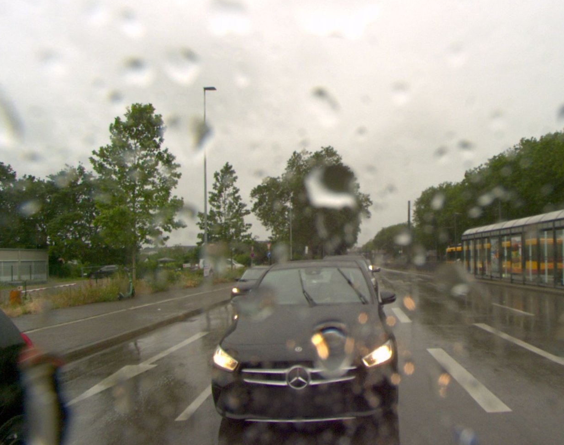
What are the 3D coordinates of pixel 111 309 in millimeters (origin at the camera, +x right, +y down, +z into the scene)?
(-5537, 2937, 14655)

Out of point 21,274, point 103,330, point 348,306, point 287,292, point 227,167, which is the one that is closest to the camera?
point 348,306

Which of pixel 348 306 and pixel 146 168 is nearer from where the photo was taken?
pixel 348 306

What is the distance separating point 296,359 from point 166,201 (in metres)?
18.5

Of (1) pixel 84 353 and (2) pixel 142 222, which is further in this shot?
(2) pixel 142 222

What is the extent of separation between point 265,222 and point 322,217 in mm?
10439

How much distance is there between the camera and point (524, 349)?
21.2ft

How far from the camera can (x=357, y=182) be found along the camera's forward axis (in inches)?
2483

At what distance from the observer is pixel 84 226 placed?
59.1 metres

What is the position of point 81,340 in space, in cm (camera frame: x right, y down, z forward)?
(-413, 252, 931)

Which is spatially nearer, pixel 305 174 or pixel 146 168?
pixel 146 168

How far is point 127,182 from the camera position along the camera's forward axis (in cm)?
2137

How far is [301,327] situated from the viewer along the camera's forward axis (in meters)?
4.08

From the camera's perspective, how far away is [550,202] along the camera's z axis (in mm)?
51414

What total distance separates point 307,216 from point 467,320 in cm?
4846

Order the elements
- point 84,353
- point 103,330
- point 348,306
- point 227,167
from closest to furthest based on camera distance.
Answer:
point 348,306 → point 84,353 → point 103,330 → point 227,167

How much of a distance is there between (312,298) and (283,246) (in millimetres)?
45406

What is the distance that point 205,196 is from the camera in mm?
26809

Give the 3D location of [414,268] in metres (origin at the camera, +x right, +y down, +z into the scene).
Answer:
(15.14, 5.09, 44.80)

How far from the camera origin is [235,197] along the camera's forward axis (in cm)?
3260

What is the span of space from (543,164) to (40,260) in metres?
64.7

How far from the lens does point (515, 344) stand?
22.4ft

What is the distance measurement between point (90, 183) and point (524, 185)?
191 ft
